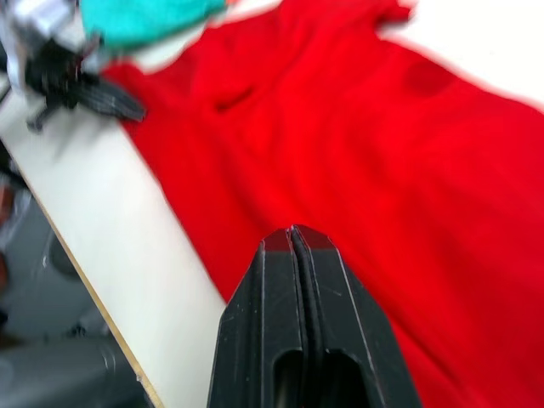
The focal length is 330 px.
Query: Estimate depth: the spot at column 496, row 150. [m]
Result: 0.191
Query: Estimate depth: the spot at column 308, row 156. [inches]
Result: 9.1
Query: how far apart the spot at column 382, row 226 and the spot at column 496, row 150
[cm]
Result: 8.2
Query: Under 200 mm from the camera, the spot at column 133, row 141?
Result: No.
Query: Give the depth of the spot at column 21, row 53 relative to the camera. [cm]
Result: 30.8
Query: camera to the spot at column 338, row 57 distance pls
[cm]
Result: 28.5
